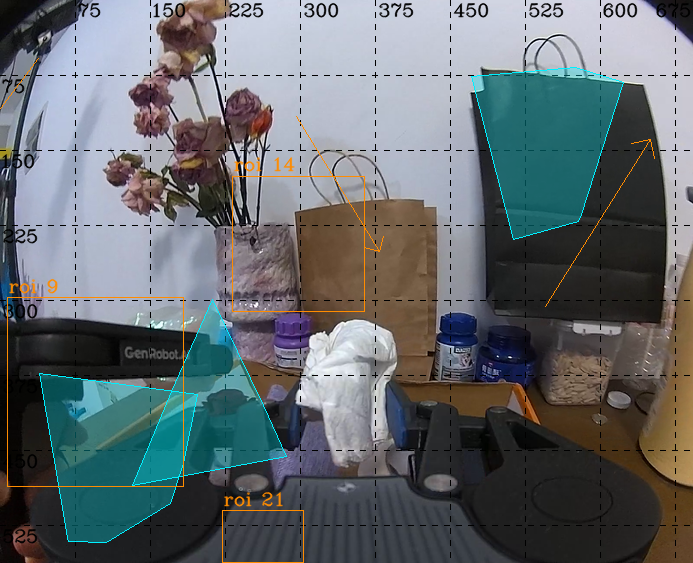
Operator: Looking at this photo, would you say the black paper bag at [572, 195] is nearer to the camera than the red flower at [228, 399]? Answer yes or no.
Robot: no
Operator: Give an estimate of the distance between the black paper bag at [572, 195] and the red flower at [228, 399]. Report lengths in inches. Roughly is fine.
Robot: 17 inches
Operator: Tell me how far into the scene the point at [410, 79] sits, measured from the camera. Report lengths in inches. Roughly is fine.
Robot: 16 inches
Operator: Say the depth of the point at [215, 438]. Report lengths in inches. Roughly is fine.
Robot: 3 inches
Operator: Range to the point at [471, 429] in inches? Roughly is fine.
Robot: 3 inches
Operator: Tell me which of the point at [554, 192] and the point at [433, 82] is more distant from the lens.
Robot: the point at [433, 82]
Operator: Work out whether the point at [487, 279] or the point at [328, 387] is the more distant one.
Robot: the point at [487, 279]
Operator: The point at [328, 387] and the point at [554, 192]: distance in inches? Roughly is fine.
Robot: 14 inches
